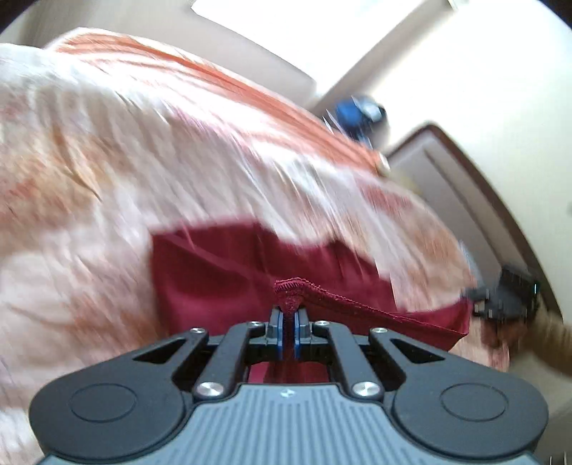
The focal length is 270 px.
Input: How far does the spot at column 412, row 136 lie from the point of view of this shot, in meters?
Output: 1.805 meters
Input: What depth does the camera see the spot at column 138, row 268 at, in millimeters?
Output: 213 millimeters
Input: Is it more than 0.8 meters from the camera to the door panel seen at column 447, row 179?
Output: yes
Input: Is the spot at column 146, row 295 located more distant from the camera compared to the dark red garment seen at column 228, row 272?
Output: no
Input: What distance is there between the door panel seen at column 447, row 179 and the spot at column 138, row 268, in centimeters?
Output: 192.8 centimeters
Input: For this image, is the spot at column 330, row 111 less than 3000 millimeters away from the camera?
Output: yes
